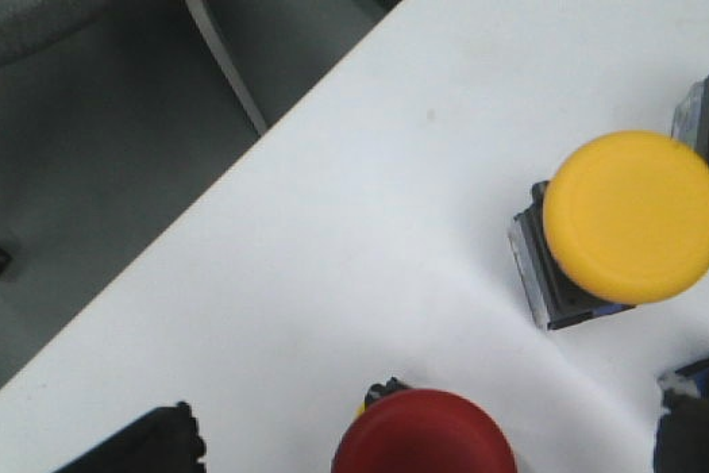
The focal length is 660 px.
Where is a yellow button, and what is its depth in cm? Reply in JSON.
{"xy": [635, 215], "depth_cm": 14.2}
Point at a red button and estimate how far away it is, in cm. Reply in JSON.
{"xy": [424, 469], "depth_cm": 13.6}
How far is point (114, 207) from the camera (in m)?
0.981
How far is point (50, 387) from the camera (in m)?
0.209
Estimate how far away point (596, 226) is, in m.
0.141
